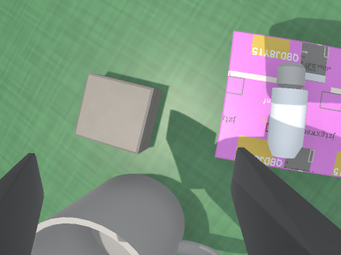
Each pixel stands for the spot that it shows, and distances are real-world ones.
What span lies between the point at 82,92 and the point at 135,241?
0.130 metres

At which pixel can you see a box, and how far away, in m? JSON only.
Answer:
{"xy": [324, 103], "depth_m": 0.178}

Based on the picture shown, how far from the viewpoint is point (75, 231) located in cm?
21.1

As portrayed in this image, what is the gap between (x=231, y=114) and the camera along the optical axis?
0.187 metres

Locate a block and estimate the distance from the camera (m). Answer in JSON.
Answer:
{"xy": [118, 113], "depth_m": 0.197}

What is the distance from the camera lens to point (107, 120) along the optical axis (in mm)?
199

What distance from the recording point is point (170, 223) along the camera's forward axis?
18.9cm

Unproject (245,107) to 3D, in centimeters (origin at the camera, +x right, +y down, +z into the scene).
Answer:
(4.3, -1.1, 18.6)

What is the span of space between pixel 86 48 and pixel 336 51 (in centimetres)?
17.0

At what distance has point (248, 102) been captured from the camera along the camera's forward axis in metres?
0.185

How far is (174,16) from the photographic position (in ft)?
0.711

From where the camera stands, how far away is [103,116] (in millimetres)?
199

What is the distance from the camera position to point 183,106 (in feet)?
0.726

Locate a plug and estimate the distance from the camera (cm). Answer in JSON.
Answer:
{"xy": [288, 111], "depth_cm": 16.2}

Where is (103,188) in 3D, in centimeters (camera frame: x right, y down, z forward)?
(-4.0, 3.7, 19.3)
